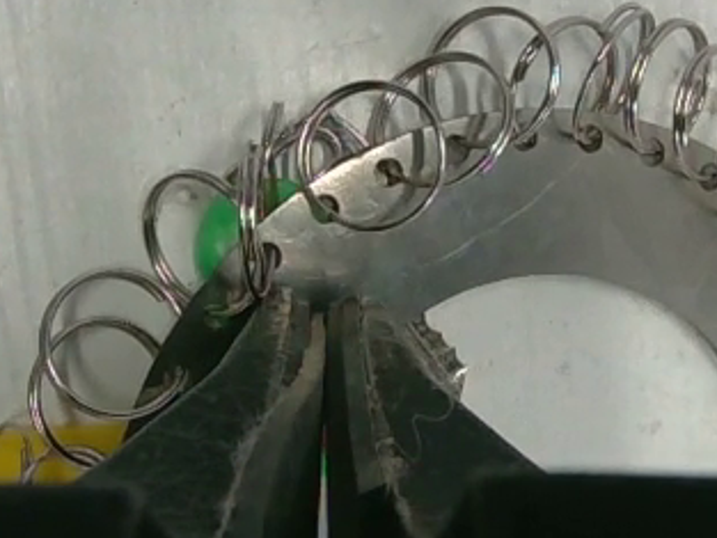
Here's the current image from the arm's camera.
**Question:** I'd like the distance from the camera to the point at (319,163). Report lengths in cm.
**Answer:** Somewhere near 15.7 centimetres.

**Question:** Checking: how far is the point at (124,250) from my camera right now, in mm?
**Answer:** Roughly 154 millimetres from the viewpoint.

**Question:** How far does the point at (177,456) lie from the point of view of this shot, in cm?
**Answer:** Its depth is about 8.5 centimetres.

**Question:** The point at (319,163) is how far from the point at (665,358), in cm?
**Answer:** About 6.9 centimetres.

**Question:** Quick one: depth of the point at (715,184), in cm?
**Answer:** Maybe 17.1 centimetres.

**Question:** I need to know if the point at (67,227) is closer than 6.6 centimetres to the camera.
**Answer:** no

